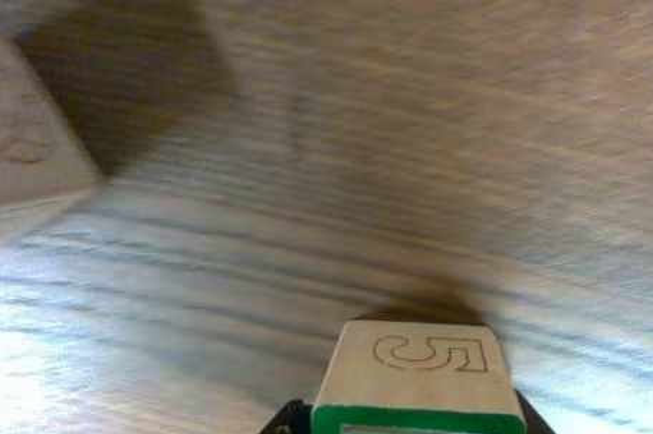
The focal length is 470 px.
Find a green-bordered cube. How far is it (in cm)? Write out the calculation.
Position in the image: (416, 410)
Edge pixels: (312, 418), (522, 418)
Size in pixels = 522 - 312 = 210 px
Actual size ≈ 3.2 cm
Depth = focal length × actual size / size in pixels = 470 × 3.2 / 210 = 7.2 cm
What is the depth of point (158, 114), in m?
0.09
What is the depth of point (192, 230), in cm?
9.4
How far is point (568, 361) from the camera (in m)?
0.10
